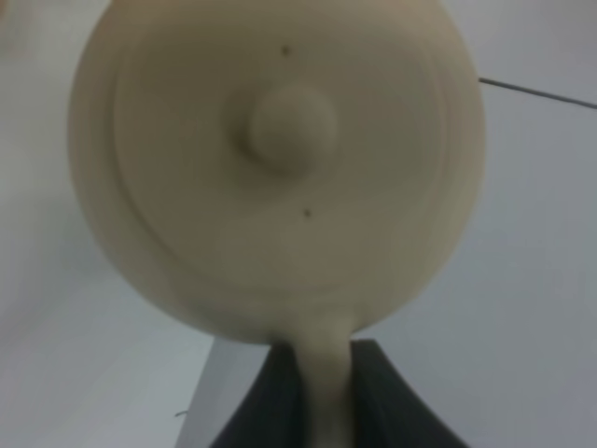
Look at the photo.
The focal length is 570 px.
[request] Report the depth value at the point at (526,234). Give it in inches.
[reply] 11.6 in
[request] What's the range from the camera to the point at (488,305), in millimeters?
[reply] 302 mm
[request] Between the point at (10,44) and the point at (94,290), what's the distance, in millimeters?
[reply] 111 mm
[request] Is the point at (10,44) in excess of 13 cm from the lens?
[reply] yes
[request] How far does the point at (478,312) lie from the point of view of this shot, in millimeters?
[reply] 303 mm
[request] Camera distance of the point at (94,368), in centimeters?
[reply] 26.7 cm
